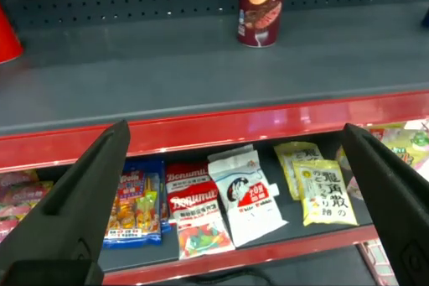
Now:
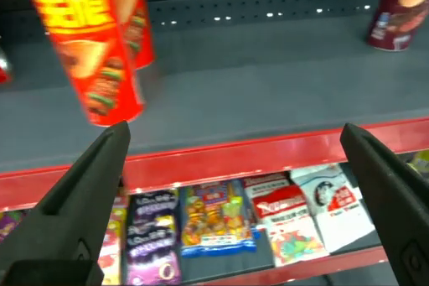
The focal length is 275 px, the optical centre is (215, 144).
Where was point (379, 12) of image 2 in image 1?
[239, 10]
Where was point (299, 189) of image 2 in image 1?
[215, 184]
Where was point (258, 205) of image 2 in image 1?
[171, 200]
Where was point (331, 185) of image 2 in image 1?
[246, 181]
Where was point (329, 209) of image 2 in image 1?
[240, 204]
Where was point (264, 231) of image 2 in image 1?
[175, 225]
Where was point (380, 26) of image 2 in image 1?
[241, 23]
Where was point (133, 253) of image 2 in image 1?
hidden
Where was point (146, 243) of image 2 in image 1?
hidden
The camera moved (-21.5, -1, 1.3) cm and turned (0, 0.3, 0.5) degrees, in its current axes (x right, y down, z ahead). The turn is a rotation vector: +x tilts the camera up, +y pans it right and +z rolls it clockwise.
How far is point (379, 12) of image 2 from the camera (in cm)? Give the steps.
Same point in image 1: (239, 10)
Lens distortion: small
Without the rotation = (239, 10) rotated by (0, -0.3, -0.5) degrees = (236, 10)
Parallax in x = 236 - 379 = -143 px
Pixels from centre = 236 - 215 = 21 px
Depth = (focal length × move right - pixels from centre × move ahead) / parallax = (275 × (-21.5) - 21 × 1.3) / (-143) = (-5912.5 - 27.3) / (-143) = -5939.8 / (-143) = 41.5 cm
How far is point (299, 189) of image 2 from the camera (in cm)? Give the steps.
Same point in image 1: (215, 184)
Lens distortion: small
Without the rotation = (215, 184) rotated by (0, -0.3, -0.5) degrees = (214, 184)
Parallax in x = 214 - 299 = -85 px
Pixels from centre = 214 - 215 = -1 px
Depth = (focal length × move right - pixels from centre × move ahead) / parallax = (275 × (-21.5) - (-1) × 1.3) / (-85) = (-5912.5 - (-1.3)) / (-85) = -5911.2 / (-85) = 69.5 cm
